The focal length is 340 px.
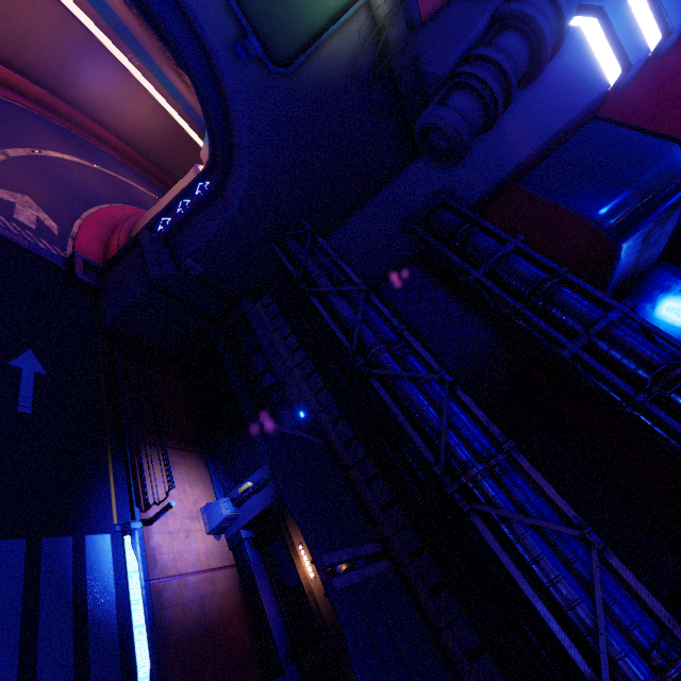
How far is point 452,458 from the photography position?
9789mm

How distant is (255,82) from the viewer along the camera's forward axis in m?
13.0

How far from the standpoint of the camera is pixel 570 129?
18703 mm

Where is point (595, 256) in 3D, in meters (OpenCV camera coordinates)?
(12.16, -3.99, 16.25)

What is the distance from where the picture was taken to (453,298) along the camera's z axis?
672 inches

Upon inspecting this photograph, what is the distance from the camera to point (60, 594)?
27.2 feet

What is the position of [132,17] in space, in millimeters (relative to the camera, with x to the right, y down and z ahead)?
(-16409, -25474, 26859)

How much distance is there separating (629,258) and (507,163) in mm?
8359

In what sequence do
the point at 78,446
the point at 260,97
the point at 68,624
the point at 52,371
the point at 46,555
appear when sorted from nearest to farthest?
1. the point at 68,624
2. the point at 46,555
3. the point at 78,446
4. the point at 52,371
5. the point at 260,97

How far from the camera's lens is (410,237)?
19047mm

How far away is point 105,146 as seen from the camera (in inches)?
1511

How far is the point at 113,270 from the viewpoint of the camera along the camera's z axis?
715 inches

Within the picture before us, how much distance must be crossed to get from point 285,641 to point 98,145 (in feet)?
153

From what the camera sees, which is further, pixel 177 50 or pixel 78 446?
pixel 177 50

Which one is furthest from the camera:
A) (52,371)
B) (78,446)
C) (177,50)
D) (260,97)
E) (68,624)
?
(177,50)

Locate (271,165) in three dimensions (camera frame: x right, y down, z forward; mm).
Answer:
(-3090, -7880, 15328)

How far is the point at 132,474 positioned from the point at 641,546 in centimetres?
2255

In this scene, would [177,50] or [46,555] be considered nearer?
[46,555]

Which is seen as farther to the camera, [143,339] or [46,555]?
[143,339]

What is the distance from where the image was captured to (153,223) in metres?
18.9

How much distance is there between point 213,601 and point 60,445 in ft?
23.2

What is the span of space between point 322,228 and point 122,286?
1065cm

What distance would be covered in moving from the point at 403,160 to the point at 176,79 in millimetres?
32340
